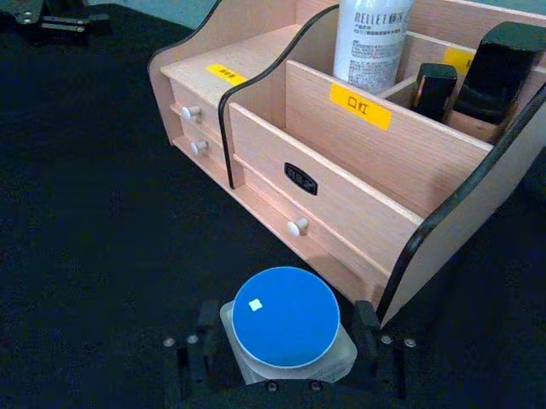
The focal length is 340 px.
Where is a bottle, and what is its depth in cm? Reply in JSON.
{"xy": [372, 25], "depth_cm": 19.9}
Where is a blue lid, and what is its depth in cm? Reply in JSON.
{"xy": [285, 307], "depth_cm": 16.9}
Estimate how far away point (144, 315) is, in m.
0.229
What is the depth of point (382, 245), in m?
0.183
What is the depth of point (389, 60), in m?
0.216
